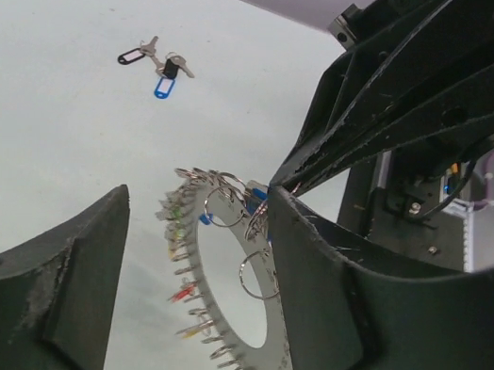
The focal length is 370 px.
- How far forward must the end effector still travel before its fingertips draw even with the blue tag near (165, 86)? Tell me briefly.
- The blue tag near (165, 86): 35.2 centimeters.
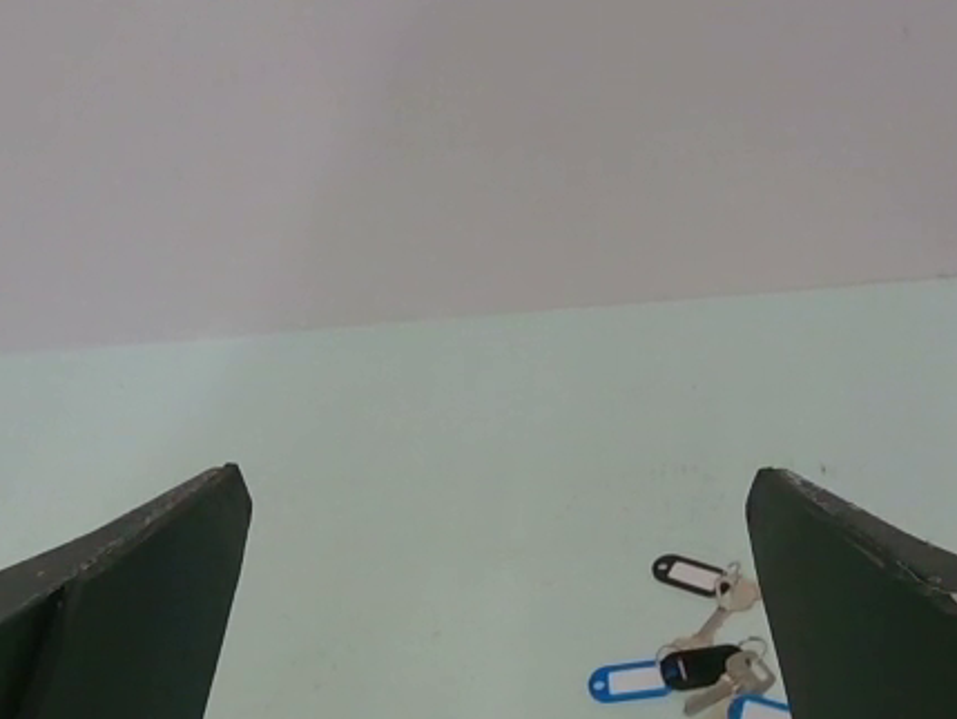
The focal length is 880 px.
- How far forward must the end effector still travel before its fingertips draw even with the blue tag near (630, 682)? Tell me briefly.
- The blue tag near (630, 682): 9.5 centimeters.
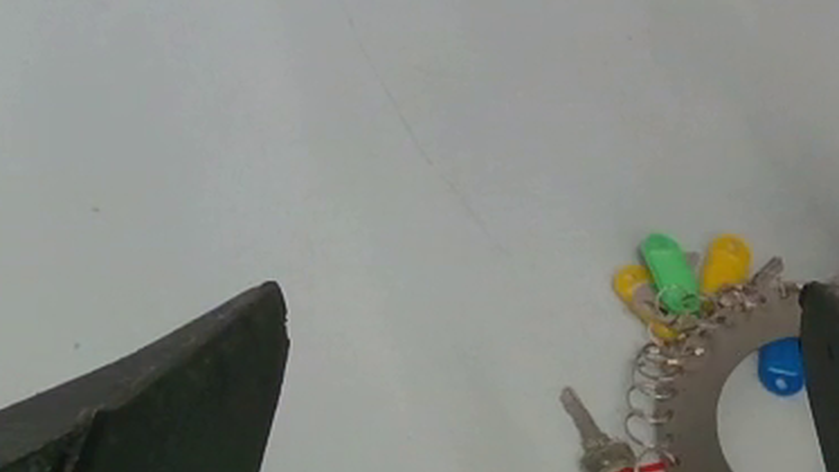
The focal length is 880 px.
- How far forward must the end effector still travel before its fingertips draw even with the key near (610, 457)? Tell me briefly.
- The key near (610, 457): 8.4 centimeters.
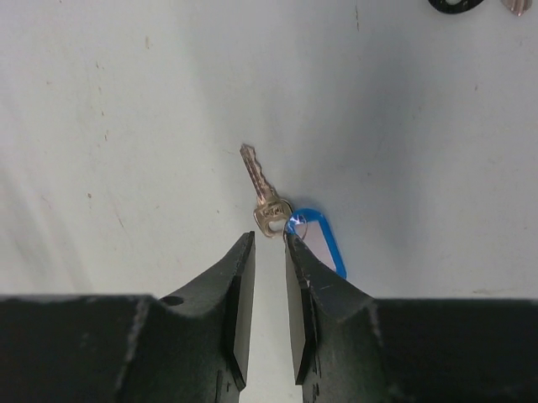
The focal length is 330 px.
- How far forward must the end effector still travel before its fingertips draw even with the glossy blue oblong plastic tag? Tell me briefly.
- The glossy blue oblong plastic tag: 1.9 centimeters.
